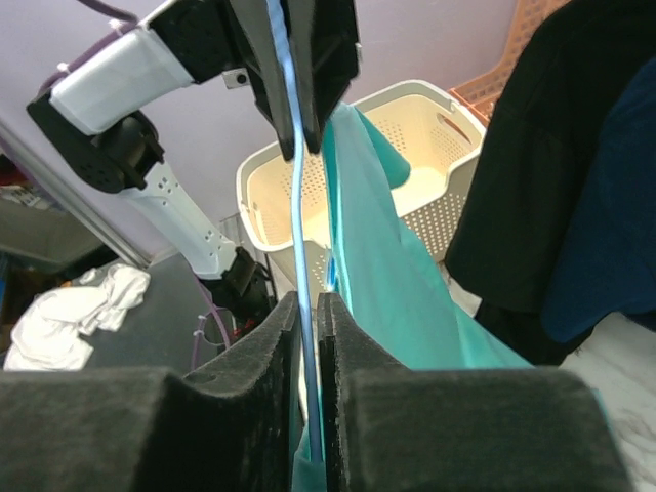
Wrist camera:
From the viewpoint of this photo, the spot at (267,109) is 21 cm away.
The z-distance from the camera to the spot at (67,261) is 183 cm.
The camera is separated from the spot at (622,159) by 25 cm.
